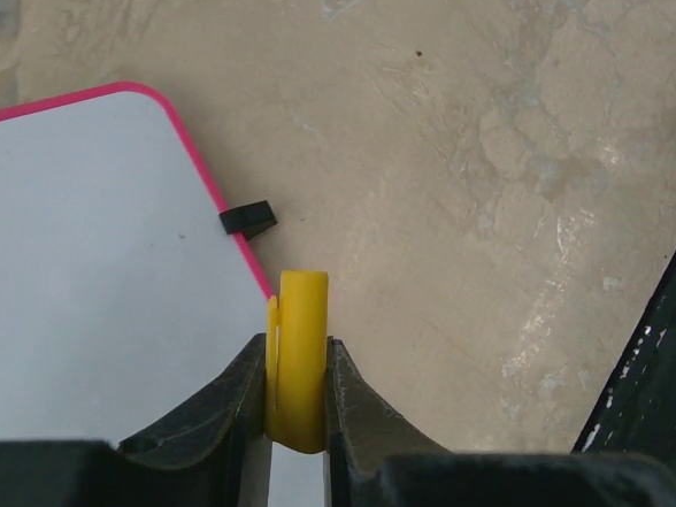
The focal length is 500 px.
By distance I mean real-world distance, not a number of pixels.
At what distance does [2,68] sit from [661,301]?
44.8 centimetres

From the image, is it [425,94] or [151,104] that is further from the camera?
[425,94]

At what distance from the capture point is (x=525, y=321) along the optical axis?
0.295 meters

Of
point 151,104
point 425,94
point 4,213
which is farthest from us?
point 425,94

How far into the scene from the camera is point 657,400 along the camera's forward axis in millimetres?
283

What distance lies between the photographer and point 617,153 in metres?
0.294

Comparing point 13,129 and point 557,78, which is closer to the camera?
point 13,129

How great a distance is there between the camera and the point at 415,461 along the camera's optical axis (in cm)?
3.3

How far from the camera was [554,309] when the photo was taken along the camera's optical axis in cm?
29.4

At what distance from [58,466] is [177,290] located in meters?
0.239

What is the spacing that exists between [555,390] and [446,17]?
234 millimetres

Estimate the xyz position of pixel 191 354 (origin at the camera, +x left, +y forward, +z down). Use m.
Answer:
(0.077, 0.254, 0.053)

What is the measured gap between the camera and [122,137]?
27.2cm

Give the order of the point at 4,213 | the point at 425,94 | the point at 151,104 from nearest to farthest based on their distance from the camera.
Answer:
the point at 4,213
the point at 151,104
the point at 425,94

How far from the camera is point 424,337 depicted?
301 mm

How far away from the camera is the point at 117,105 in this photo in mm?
276

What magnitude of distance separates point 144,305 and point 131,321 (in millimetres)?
10

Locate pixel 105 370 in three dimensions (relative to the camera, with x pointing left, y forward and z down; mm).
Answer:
(113, 235, 57)

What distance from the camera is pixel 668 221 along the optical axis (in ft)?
0.951

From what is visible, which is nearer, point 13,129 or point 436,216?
point 13,129

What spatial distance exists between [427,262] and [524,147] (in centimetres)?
9.0

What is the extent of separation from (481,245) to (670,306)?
0.112m

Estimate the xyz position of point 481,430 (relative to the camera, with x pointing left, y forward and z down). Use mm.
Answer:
(-86, 295, 107)
